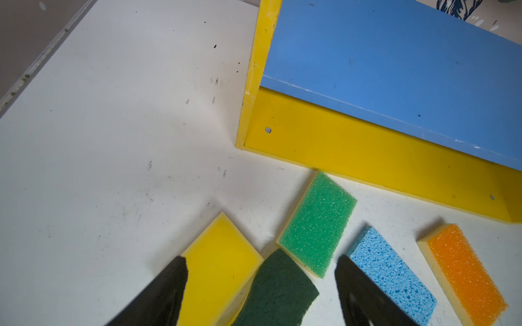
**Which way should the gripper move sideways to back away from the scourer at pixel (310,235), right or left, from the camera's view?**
Left.

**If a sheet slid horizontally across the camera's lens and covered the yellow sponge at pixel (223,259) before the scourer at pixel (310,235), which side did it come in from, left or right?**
Left.

